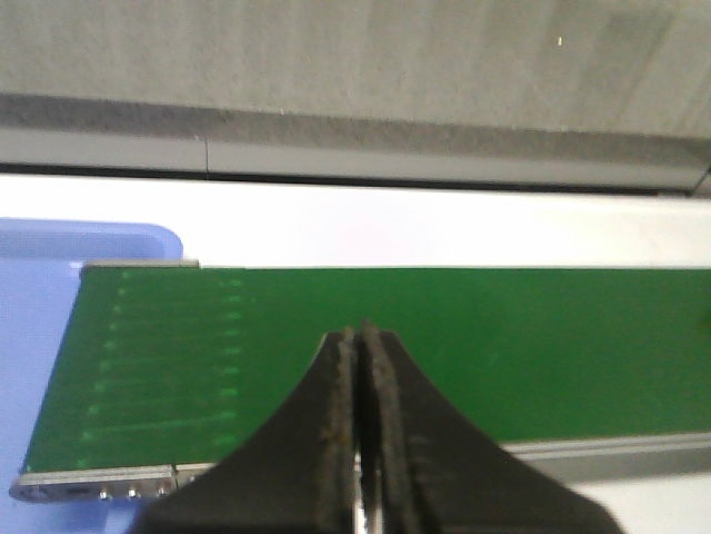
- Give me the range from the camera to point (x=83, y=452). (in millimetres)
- 295 millimetres.
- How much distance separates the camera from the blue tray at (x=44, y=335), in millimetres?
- 417 millimetres.
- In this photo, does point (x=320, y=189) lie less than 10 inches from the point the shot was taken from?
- No.
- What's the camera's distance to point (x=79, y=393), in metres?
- 0.320 metres.
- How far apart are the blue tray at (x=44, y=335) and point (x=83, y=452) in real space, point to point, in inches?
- 6.2 inches.
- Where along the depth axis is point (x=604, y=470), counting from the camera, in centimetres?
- 37.5 centimetres.
